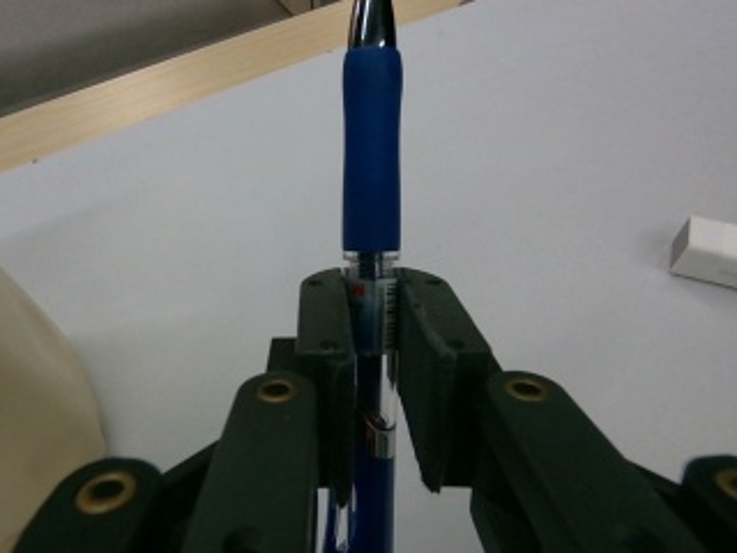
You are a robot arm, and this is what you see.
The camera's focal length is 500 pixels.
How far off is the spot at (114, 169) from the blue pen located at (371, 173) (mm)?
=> Straight line: 243 millimetres.
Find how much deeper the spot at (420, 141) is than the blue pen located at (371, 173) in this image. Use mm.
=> Depth difference is 195 millimetres.
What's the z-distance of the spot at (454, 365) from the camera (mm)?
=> 73 millimetres.
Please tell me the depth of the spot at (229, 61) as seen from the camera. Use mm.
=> I'd estimate 375 millimetres.
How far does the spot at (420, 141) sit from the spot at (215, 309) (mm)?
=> It's about 148 millimetres.
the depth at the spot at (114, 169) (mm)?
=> The camera is 279 millimetres from the spot at (114, 169).
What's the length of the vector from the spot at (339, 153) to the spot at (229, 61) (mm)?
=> Looks like 162 millimetres.
